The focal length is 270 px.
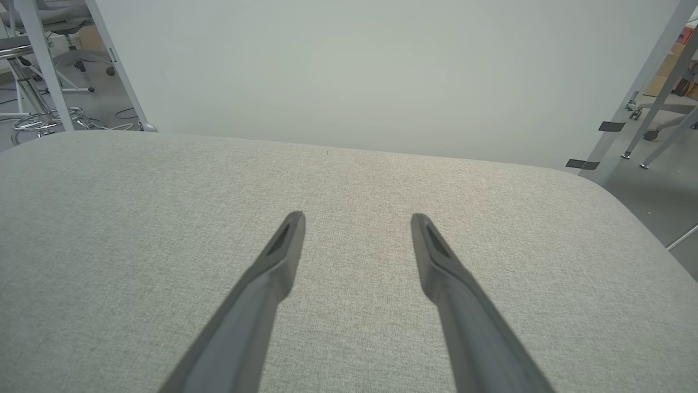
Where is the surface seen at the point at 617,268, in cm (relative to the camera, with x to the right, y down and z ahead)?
(27.9, 7.7, 26.6)

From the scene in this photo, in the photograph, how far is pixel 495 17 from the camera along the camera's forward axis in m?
0.462

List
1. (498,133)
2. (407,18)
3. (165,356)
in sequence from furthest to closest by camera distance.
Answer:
(498,133)
(407,18)
(165,356)

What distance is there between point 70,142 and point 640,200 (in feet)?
6.211

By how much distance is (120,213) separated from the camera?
301 millimetres

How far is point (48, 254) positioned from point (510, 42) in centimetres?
72.5

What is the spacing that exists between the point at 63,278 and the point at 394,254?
12.26 inches

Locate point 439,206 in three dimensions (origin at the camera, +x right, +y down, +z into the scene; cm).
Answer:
(11.2, 1.4, 32.8)

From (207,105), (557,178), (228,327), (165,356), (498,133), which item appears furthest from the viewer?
(207,105)

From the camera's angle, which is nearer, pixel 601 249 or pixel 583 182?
pixel 601 249

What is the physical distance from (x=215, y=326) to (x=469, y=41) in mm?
595

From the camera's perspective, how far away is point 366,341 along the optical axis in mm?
202

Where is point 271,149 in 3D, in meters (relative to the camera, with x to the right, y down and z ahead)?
(-0.127, -0.075, 0.445)

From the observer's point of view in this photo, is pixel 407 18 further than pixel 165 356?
Yes

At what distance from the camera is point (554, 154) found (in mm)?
590

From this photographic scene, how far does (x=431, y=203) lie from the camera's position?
1.091ft

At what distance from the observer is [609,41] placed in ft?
1.453

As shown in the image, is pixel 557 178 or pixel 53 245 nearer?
pixel 53 245

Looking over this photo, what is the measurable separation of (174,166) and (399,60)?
453mm

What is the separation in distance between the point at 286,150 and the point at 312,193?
0.474 feet

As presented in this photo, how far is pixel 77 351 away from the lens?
190 mm

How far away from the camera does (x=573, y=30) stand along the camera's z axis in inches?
17.59

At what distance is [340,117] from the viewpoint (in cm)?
64.7
